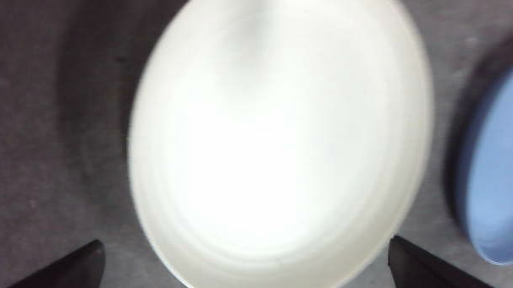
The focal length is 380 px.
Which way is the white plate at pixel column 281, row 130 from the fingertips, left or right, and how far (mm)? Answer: Right: 20 millimeters.
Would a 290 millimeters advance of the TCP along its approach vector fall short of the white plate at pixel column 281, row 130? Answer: No.
